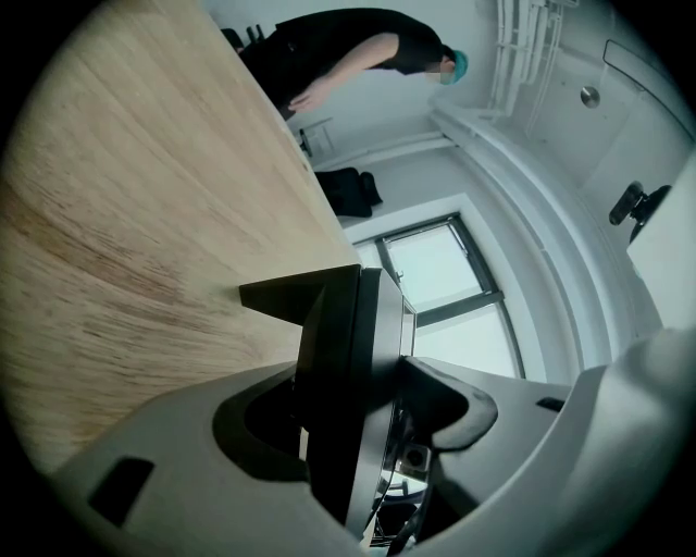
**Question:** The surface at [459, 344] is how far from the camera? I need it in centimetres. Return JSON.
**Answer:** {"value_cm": 120.9}

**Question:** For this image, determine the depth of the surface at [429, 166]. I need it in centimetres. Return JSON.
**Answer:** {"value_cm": 148.0}

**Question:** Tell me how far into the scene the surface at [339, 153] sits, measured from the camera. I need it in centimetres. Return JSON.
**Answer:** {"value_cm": 170.0}

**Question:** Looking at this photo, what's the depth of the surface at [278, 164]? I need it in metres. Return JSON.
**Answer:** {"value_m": 0.212}

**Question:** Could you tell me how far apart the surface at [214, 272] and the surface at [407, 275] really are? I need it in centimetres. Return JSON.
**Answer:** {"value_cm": 155.3}

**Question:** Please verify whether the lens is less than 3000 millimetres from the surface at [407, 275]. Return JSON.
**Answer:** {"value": true}

